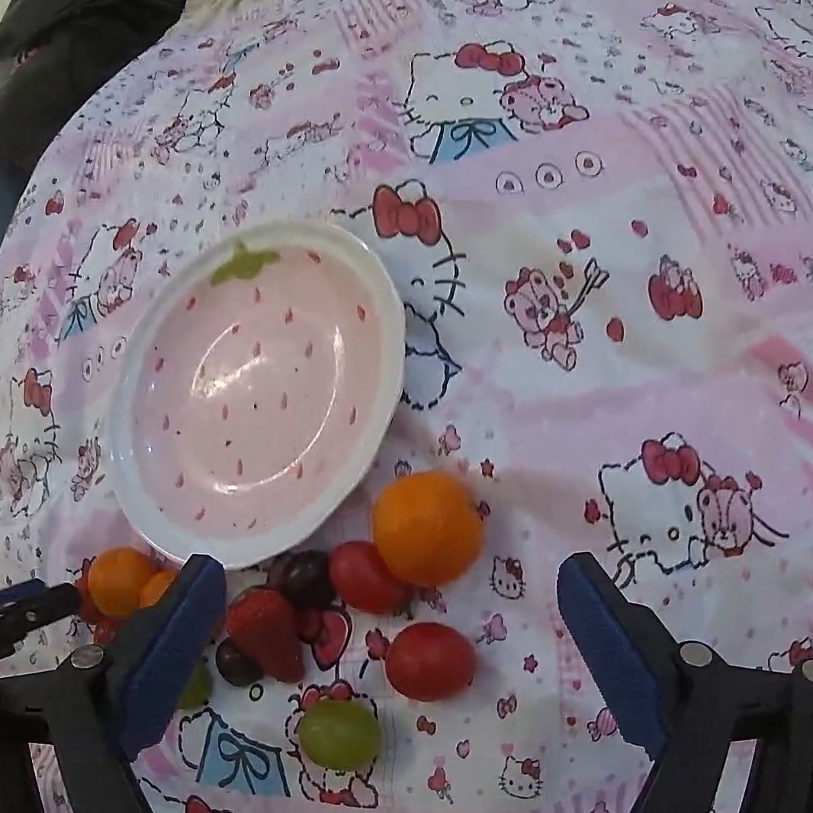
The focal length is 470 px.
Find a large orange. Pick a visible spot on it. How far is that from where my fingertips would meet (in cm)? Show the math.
Where the fingertips would meet: at (395, 562), depth ≈ 12.9 cm
Large orange: at (425, 518), depth ≈ 16.8 cm
Forward = object depth − fingertip depth = 16.8 − 12.9 = 3.9 cm
Right of the fingertips ≈ 1.1 cm
Down from the fingertips ≈ -0.5 cm
Distance = √(forward² + right² + down²) = √(3.9² + 1.1² + (-0.5)²) = 4.1 cm
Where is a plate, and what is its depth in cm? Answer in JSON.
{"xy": [259, 388], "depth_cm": 25.7}
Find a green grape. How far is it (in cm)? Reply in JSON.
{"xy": [340, 732], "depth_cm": 15.6}
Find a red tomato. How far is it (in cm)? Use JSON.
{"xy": [429, 660], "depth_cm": 15.7}
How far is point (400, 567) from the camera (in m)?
0.174
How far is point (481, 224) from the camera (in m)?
0.214
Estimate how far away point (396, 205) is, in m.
0.234
